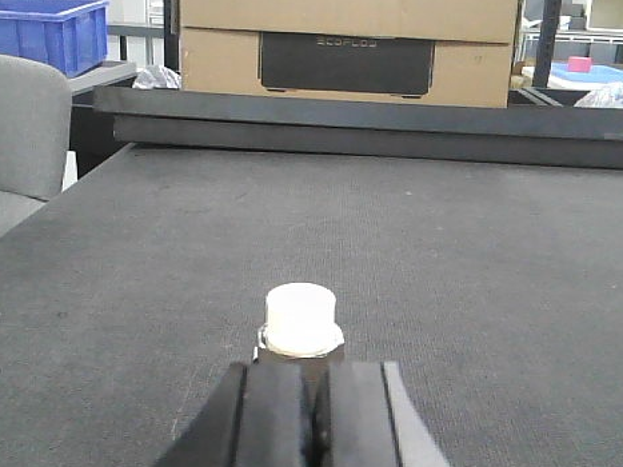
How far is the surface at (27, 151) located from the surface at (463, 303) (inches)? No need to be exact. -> 35 inches
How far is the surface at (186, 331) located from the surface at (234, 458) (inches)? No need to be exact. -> 15 inches
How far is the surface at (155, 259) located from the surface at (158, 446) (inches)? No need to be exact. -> 10 inches
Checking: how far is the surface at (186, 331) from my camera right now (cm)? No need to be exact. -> 46 centimeters
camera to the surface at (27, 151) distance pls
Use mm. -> 1143 millimeters
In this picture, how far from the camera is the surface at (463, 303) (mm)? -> 518 millimeters
